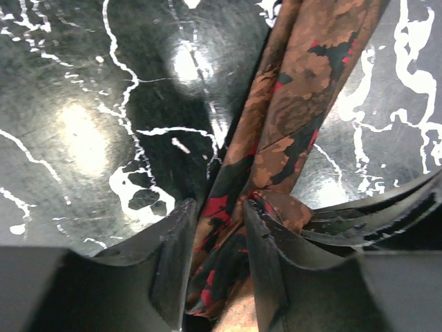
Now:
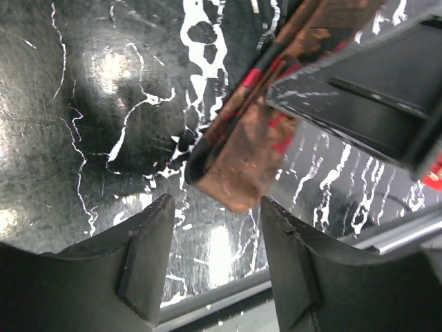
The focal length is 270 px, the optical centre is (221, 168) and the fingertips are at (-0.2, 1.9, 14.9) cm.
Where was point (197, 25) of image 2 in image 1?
[135, 196]
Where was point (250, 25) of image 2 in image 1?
[187, 166]
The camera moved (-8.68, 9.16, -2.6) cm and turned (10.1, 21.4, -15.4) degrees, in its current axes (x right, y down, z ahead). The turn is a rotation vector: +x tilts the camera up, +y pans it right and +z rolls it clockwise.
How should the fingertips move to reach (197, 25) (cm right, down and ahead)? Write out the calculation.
Same point in image 1: (135, 196)
Lens distortion: small
Corrected for the turn = (135, 196) rotated by (-10.1, -21.4, 15.4) degrees = (-16, 211)
Parallax in x = -16 - 197 = -213 px
Pixels from centre = -16 - 221 = -237 px
Depth = (focal length * move right - pixels from centre * move ahead) / parallax = (270 * (-8.68) - (-237) * (-2.6)) / (-213) = (-2343.6 - 616.2) / (-213) = -2959.8 / (-213) = 13.9 cm
Right of the camera = (x - centre x) * depth / focal length = (197 - 221) * 13.9 / 270 = -1.2 cm
Down from the camera = (y - centre y) * depth / focal length = (25 - 168) * 13.9 / 270 = -7.4 cm
From the fingertips = (right, down, depth) - fingertips = (-1.2, -7.4, 13.9) - (-0.2, 1.9, 14.9) = (-1.0, -9.3, -1.0) cm
Between the fingers? no
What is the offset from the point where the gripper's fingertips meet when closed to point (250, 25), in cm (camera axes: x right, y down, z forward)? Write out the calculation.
Same point in image 1: (187, 166)
Lens distortion: small
Corrected for the turn = (187, 166) rotated by (-10.1, -21.4, 15.4) degrees = (69, 192)
Parallax in x = 69 - 250 = -181 px
Pixels from centre = 69 - 221 = -152 px
Depth = (focal length * move right - pixels from centre * move ahead) / parallax = (270 * (-8.68) - (-152) * (-2.6)) / (-181) = (-2343.6 - 395.2) / (-181) = -2738.8 / (-181) = 15.1 cm
Right of the camera = (x - centre x) * depth / focal length = (250 - 221) * 15.1 / 270 = 1.6 cm
Down from the camera = (y - centre y) * depth / focal length = (25 - 168) * 15.1 / 270 = -8.0 cm
From the fingertips = (right, down, depth) - fingertips = (1.6, -8.0, 15.1) - (-0.2, 1.9, 14.9) = (1.8, -9.9, 0.2) cm
Between the fingers? no
